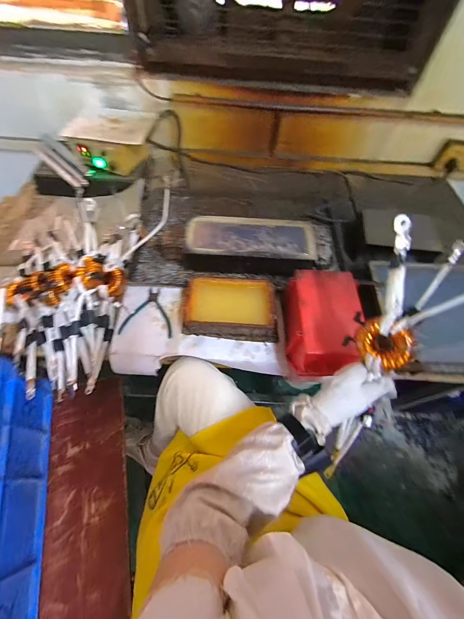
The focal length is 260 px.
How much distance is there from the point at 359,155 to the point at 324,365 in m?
0.944

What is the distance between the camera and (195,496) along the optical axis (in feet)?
1.000

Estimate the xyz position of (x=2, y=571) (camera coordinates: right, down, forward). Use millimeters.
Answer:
(-372, 425, 423)

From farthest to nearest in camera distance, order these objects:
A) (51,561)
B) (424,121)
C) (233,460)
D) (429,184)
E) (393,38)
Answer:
1. (429,184)
2. (424,121)
3. (393,38)
4. (51,561)
5. (233,460)

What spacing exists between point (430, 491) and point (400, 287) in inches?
55.02

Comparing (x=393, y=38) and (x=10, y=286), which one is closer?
(x=10, y=286)

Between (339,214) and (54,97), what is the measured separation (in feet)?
3.603

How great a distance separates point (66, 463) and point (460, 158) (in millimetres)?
1548

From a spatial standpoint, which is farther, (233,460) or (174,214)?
(174,214)

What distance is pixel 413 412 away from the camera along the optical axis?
1409mm

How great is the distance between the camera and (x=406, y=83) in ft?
2.702

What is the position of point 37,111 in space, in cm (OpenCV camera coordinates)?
(-71.1, -72.3, 95.1)

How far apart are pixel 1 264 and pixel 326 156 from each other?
1.162 meters

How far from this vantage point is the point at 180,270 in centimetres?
72.2

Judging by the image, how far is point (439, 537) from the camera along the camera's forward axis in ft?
3.785

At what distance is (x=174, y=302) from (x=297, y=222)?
0.405 m

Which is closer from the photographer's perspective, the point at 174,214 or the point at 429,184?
the point at 174,214

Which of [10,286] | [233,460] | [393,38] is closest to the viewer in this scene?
[233,460]

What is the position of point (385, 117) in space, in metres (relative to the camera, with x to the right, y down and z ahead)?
(0.538, -0.674, 0.914)

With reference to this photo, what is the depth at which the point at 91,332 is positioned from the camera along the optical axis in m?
0.600

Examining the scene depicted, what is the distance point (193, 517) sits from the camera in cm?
28.0

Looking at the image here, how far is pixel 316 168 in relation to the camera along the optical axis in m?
1.020

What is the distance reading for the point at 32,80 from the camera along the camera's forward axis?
34.87 inches
